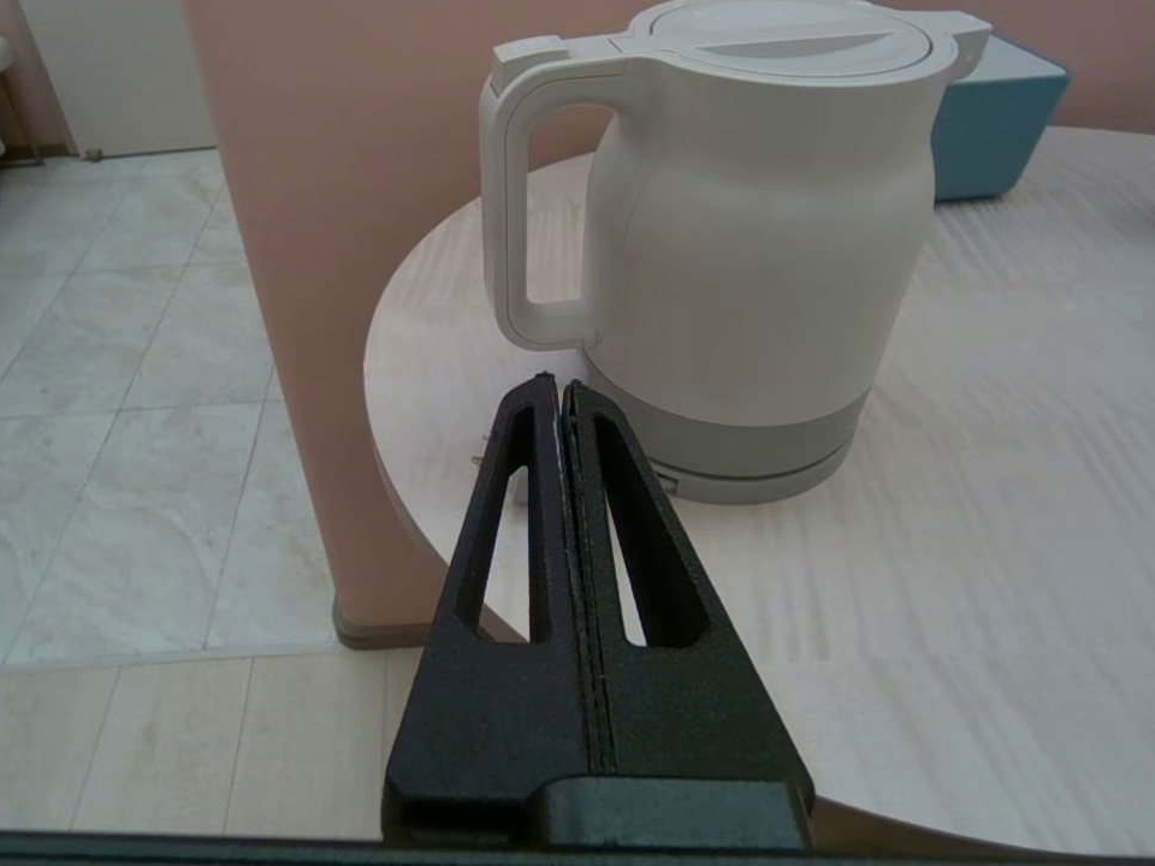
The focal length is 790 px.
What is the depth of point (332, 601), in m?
1.30
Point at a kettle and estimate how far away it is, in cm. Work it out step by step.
Location: (741, 229)
Edge pixels: (480, 146), (908, 283)
Apparent size = sqrt((908 - 480)**2 + (283 - 146)**2) = 449 px
Actual size ~ 17.4 cm
Distance = focal length * actual size / apparent size = 790 * 17.4 / 449 = 30.6 cm
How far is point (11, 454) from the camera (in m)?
1.60
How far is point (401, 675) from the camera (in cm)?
119.4
